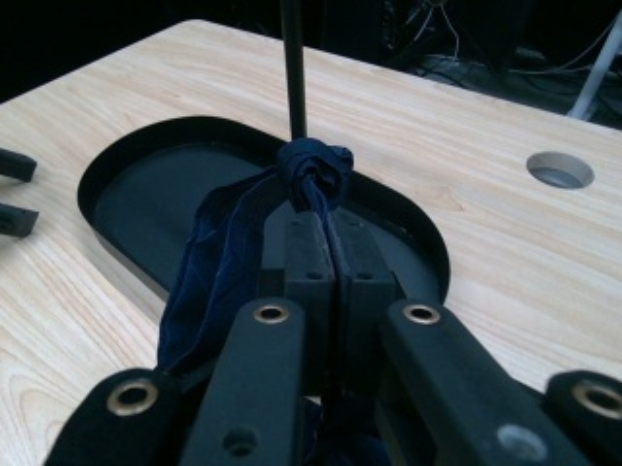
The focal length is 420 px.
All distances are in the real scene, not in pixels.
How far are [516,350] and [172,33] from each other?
0.59 metres

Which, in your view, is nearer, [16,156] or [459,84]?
[16,156]

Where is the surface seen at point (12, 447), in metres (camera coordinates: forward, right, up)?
(0.215, -0.159, -0.115)

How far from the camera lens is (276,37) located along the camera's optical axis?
150.0cm

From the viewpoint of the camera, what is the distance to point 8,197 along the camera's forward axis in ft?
1.18

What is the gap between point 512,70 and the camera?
1.73 meters

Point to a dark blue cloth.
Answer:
(222, 255)

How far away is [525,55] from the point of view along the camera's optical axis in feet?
5.93

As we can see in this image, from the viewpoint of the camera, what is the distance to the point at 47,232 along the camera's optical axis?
327 millimetres

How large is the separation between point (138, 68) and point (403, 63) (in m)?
1.36

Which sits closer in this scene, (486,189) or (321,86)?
(486,189)

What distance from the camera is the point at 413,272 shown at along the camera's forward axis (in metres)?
0.28

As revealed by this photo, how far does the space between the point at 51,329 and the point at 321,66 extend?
39.3 centimetres

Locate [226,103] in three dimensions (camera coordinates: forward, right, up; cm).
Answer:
(45.2, -9.2, 14.0)

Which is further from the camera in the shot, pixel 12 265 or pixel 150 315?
pixel 12 265

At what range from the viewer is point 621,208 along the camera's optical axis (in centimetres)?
32.2

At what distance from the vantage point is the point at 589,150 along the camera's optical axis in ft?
1.22

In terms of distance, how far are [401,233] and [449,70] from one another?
166.6 centimetres
